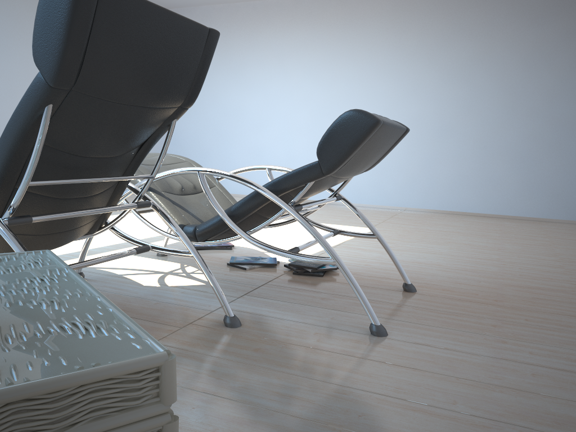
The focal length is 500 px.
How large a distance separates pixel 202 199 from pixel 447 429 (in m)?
1.93

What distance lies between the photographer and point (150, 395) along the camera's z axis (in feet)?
2.08

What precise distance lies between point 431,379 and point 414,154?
5.34 metres

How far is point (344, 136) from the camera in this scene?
6.96ft

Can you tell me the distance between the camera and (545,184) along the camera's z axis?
6143 mm

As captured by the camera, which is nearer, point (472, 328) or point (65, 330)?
point (65, 330)

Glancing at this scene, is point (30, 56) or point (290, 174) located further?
point (30, 56)

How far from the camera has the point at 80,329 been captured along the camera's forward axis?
71 centimetres

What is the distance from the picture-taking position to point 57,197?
1.86 metres

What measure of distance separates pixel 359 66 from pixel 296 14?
1.23 metres

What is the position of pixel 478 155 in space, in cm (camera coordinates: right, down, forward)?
(245, -78, 641)

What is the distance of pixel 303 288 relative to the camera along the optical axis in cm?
281

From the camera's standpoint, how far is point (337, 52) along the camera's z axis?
700 centimetres

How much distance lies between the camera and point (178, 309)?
236 centimetres

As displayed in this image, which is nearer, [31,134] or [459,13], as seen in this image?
[31,134]

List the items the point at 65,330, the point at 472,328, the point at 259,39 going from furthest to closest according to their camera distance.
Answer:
the point at 259,39, the point at 472,328, the point at 65,330

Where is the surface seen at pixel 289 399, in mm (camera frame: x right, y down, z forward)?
(4, 571, 1552)

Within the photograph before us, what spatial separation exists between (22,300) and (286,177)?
1.53m

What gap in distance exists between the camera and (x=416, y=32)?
6.56 metres

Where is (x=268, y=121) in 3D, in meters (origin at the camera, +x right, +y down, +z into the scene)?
(-0.30, -1.42, 7.54)

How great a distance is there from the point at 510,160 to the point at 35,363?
6526 millimetres

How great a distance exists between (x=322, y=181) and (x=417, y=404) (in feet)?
3.65

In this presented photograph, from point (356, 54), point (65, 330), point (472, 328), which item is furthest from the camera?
point (356, 54)
